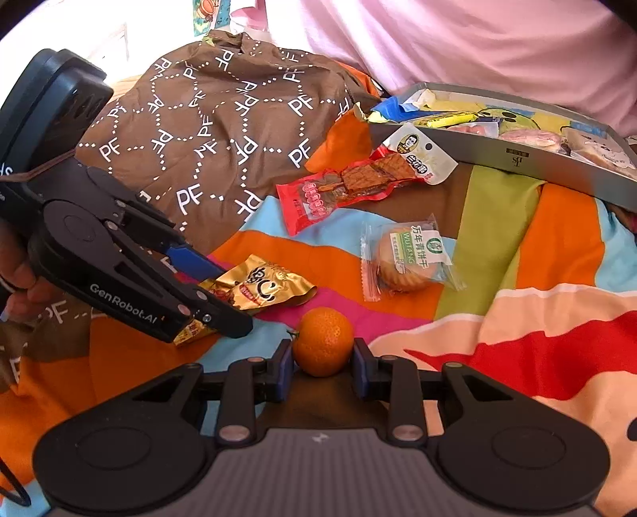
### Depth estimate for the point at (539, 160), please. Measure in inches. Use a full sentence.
Along the camera's viewing axis, the point at (539, 160) is 8.2 in out.

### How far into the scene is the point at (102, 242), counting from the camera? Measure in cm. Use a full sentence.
The camera sees the point at (102, 242) at a depth of 10.4 cm.

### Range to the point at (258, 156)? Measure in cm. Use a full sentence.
The point at (258, 156) appears at a camera distance of 30.6 cm.

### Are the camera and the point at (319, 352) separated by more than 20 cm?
no

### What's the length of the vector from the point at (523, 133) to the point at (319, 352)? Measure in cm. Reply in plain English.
Straight-line distance, the point at (523, 133) to the point at (319, 352): 30.5 cm.

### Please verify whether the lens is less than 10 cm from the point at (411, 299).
no

